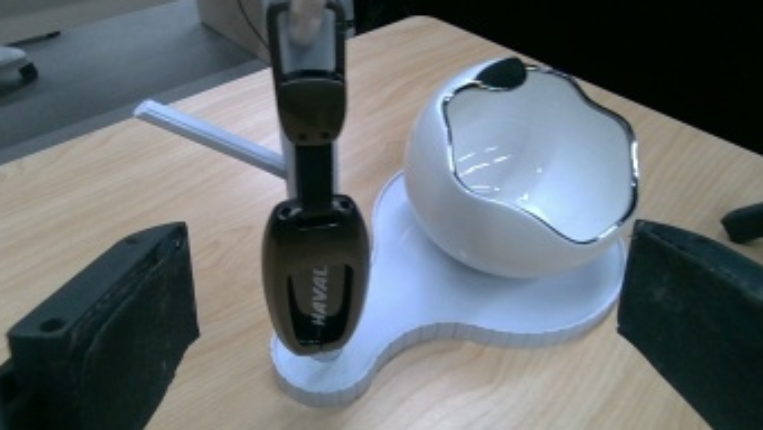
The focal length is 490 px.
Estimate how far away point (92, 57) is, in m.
1.752
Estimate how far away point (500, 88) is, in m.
0.263
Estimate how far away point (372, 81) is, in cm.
49.9
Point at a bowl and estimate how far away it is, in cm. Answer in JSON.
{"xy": [520, 171], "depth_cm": 33.2}
